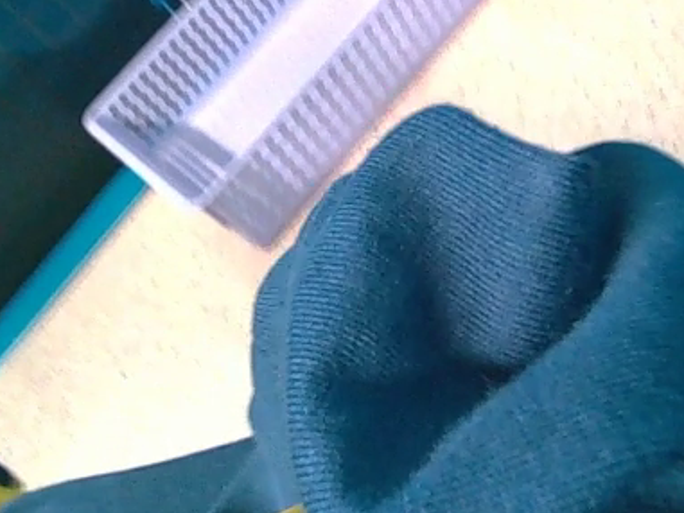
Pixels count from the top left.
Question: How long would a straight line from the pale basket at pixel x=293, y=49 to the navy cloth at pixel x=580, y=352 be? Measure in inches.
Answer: 27.4 inches

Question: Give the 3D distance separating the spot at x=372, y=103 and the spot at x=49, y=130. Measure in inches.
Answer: 14.2 inches

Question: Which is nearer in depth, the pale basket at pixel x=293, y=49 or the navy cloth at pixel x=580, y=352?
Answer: the navy cloth

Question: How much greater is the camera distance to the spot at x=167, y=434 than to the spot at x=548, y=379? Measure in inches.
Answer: 18.6 inches

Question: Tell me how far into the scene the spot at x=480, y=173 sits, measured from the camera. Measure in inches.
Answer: 2.8 inches

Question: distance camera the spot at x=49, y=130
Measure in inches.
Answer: 29.1 inches

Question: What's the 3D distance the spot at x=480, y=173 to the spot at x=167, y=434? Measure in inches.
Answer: 19.9 inches

